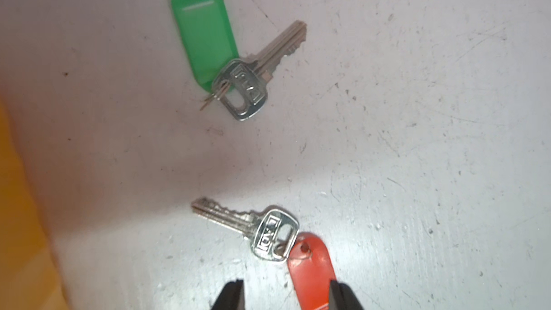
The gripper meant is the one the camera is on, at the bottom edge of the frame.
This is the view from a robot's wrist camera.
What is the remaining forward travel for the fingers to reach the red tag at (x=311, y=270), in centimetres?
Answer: 5 centimeters
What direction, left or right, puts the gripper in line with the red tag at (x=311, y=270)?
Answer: right
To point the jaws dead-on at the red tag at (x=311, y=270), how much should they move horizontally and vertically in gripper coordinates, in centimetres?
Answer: right: 1 centimeter, down: 4 centimeters
